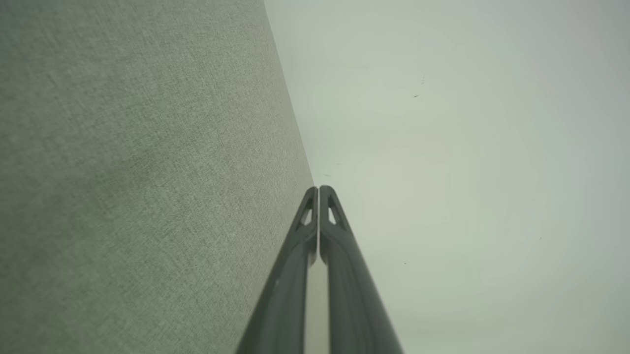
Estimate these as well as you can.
<question>Length of the straight line joining the surface at column 158, row 81 and the surface at column 205, row 266, in m?</question>
<answer>0.139</answer>
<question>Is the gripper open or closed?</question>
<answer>Closed, or very nearly so.</answer>
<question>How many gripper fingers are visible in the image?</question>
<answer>Two gripper fingers are visible.</answer>
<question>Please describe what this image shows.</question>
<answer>The image shows two dark gripper fingers in front of a grey, fabric-textured surface on the left and a plain, pale surface on the right.</answer>
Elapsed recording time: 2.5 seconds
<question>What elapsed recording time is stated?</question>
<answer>2.5 seconds</answer>
